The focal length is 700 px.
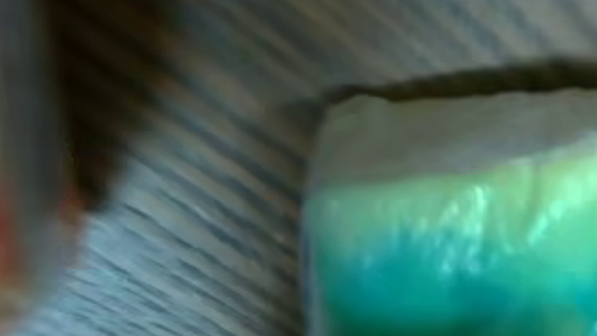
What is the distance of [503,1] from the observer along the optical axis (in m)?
0.084

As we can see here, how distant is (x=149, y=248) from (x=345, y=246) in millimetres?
33

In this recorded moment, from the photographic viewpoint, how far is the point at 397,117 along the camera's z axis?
8.5 cm

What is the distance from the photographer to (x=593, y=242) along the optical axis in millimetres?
74

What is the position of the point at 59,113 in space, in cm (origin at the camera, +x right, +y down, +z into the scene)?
(-2.9, -0.6, 9.1)

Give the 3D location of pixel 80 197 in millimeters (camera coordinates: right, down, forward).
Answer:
(-28, 4, 95)

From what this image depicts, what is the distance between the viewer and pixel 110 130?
0.300ft

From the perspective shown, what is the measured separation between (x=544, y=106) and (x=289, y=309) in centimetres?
4.5

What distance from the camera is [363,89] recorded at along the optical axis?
0.290 ft

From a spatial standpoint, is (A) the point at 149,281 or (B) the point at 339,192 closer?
(B) the point at 339,192

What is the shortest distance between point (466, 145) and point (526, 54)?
1.8 cm

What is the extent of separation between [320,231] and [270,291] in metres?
0.026

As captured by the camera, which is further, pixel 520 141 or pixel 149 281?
pixel 149 281

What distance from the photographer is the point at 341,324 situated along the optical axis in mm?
78

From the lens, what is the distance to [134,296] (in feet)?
0.328

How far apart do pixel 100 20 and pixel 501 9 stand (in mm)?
47

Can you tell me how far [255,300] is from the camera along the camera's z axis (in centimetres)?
10.0

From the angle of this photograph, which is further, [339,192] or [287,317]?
[287,317]

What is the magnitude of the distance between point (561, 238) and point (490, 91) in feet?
0.076

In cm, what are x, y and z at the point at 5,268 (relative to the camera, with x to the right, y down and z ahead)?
(-2.6, 0.9, 6.7)

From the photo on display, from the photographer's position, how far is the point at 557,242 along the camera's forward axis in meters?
0.074
